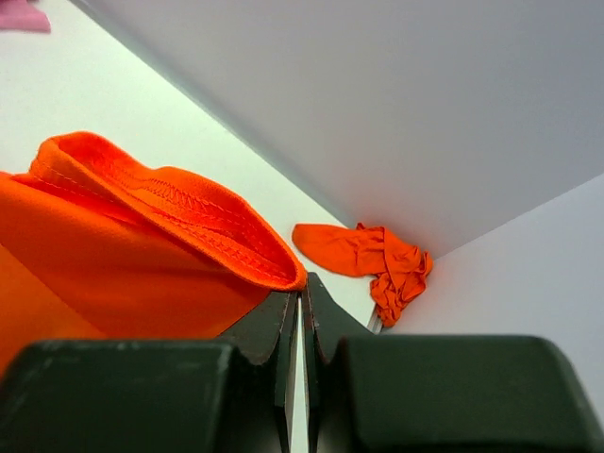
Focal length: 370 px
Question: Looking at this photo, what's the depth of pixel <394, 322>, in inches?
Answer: Around 32 in.

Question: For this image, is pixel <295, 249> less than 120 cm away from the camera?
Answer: Yes.

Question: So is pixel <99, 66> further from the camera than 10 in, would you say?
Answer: Yes.

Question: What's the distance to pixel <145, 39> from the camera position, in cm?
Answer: Around 80 cm.

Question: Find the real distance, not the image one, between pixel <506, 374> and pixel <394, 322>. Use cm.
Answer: Around 84 cm.

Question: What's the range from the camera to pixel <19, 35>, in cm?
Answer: Around 70 cm.

